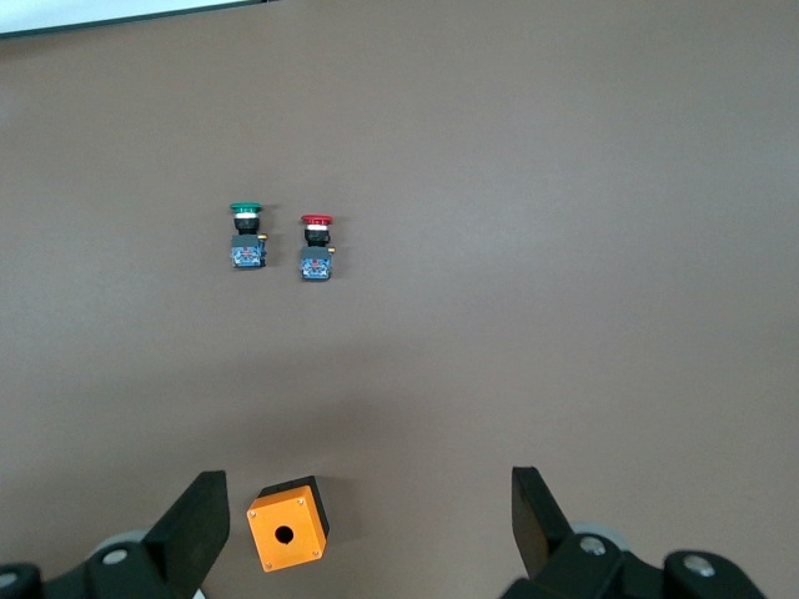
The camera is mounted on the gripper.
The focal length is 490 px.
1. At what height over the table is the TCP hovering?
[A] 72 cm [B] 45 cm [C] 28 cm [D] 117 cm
B
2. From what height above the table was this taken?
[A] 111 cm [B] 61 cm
B
